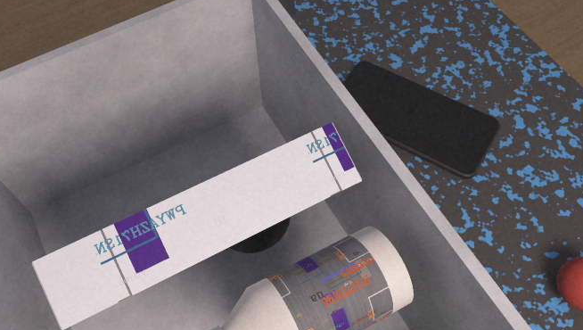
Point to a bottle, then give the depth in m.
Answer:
(311, 306), 0.329 m

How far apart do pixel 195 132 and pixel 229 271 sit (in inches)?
5.73

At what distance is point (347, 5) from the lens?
2.141ft

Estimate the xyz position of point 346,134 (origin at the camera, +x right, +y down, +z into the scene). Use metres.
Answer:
(0.038, -0.021, 0.398)

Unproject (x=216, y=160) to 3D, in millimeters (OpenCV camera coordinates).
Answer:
(-73, -4, 550)

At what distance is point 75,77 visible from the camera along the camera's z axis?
0.424 metres

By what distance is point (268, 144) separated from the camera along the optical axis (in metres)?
0.558

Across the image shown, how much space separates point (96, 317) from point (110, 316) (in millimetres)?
11

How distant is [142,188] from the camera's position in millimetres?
536

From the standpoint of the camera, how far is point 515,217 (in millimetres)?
519

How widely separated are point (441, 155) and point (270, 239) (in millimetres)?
198

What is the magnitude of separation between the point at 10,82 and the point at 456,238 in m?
0.317

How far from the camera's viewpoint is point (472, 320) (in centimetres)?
34.6

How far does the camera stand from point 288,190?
33.2 cm

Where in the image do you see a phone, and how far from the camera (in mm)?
(422, 119), 563 mm

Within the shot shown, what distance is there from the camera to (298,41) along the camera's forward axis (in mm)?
404

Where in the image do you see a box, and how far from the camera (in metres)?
(193, 225), 0.318 metres
